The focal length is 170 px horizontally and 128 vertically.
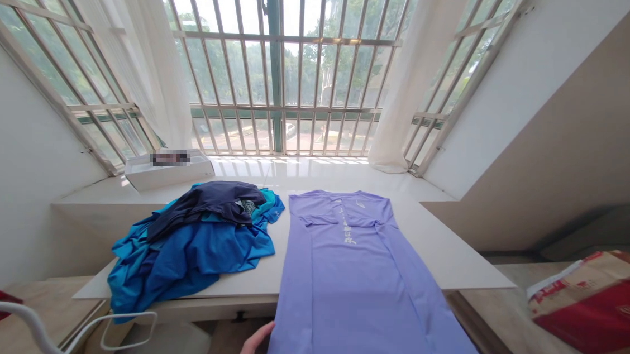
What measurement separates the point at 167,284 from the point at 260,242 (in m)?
0.20

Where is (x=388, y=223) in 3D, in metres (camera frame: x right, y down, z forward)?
(0.227, 0.194, 0.554)

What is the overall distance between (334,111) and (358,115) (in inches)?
6.99

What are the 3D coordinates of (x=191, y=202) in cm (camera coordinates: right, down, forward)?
(-33.2, 9.1, 43.6)

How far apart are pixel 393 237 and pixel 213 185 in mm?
558

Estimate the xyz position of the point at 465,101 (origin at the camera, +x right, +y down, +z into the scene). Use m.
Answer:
(0.647, -0.430, 0.807)

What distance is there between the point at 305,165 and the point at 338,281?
111.0cm

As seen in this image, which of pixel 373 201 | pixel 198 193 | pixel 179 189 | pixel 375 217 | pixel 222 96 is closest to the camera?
pixel 198 193

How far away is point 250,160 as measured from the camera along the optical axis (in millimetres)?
1332

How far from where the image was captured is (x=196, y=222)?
380 millimetres

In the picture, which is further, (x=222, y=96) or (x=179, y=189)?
(x=222, y=96)

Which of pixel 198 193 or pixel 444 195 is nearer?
pixel 198 193

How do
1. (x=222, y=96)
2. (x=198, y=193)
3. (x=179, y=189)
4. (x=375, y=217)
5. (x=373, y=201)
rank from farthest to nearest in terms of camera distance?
1. (x=222, y=96)
2. (x=179, y=189)
3. (x=373, y=201)
4. (x=375, y=217)
5. (x=198, y=193)

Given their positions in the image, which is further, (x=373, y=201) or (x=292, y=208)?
(x=373, y=201)

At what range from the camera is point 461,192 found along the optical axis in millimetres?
837

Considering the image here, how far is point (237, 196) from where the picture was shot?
51.4 cm

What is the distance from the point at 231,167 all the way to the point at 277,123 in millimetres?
601

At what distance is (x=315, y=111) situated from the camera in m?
1.16

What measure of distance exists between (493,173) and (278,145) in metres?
1.19

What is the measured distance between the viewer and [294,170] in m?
1.42

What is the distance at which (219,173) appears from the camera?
144.9 cm

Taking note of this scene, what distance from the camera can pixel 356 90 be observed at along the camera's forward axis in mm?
1089

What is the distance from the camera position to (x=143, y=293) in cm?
29.9
